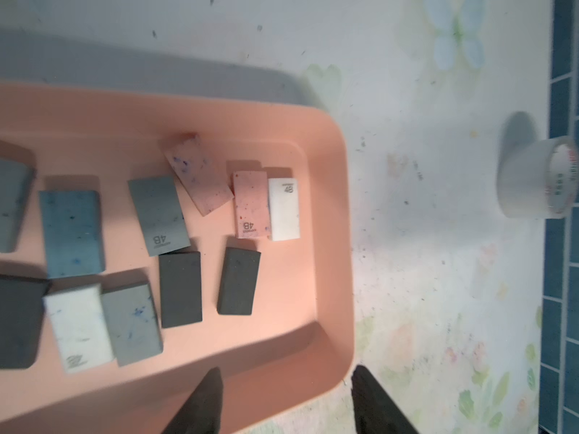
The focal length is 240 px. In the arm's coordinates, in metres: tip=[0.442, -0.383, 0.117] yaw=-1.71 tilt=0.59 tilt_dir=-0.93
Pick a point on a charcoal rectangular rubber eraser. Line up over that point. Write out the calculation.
Charcoal rectangular rubber eraser: pixel (241, 263)
Where the gripper would land: (234, 300)
Gap right in the image ~ 0.004 m
Gap up in the image ~ 0.026 m
Image right, in the arm's axes = (cos(yaw), sin(yaw)) = (cos(-1.71), sin(-1.71)) = (-0.139, -0.990)
Image up, in the arm's axes = (-sin(yaw), cos(yaw)) = (0.990, -0.139)
Move = gap right * image right + gap up * image up = 0.004 * (-0.139, -0.990) + 0.026 * (0.990, -0.139) = (0.025, -0.008) m
New position = tip + move = (0.442, -0.383) + (0.025, -0.008) = (0.467, -0.391) m
Distance to move = sqrt(0.025**2 + (-0.008)**2) = 0.026 m
Lined up before the move (within 0.02 m)? 0.026 >= 0.02, so no
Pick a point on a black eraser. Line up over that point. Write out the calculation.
Black eraser: pixel (180, 266)
Where the gripper would land: (234, 300)
Gap right in the image ~ -0.035 m
Gap up in the image ~ 0.027 m
Image right, in the arm's axes = (cos(yaw), sin(yaw)) = (cos(-1.71), sin(-1.71)) = (-0.139, -0.990)
Image up, in the arm's axes = (-sin(yaw), cos(yaw)) = (0.990, -0.139)
Move = gap right * image right + gap up * image up = -0.035 * (-0.139, -0.990) + 0.027 * (0.990, -0.139) = (0.032, 0.031) m
New position = tip + move = (0.442, -0.383) + (0.032, 0.031) = (0.474, -0.352) m
Distance to move = sqrt(0.032**2 + 0.031**2) = 0.045 m
Lined up before the move (within 0.02 m)? 0.045 >= 0.02, so no
